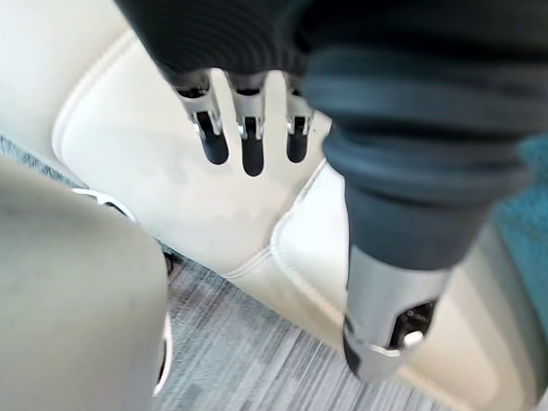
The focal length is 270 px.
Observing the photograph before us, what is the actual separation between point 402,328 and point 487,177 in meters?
0.041

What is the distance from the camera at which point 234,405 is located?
0.584 metres

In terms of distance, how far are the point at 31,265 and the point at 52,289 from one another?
1.4 centimetres

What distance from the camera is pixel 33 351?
0.114 meters

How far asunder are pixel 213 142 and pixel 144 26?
3.60 inches

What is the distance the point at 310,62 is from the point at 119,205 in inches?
9.59

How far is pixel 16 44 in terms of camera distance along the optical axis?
0.618 ft

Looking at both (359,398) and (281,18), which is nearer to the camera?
(281,18)

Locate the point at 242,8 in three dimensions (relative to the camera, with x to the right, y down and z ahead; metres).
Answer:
(-0.006, -0.038, 0.055)

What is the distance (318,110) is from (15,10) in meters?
0.242

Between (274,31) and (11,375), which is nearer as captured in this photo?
(274,31)

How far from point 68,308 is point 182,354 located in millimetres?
510

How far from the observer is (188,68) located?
7.8cm

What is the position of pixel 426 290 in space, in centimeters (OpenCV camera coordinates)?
(3.4, 1.9, 6.0)

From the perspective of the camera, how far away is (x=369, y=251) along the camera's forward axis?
0.062m

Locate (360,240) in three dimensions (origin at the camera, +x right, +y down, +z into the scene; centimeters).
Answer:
(2.0, 0.8, 6.3)

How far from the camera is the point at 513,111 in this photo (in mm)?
45

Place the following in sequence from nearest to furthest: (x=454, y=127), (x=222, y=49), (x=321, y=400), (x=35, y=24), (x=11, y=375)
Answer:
(x=454, y=127)
(x=222, y=49)
(x=11, y=375)
(x=35, y=24)
(x=321, y=400)

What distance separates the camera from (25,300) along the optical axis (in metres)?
0.119

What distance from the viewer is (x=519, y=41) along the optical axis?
4.0 cm

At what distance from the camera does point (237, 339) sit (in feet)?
1.975

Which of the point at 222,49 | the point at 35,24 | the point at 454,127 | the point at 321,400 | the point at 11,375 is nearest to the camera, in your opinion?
the point at 454,127

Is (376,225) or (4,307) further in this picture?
(4,307)
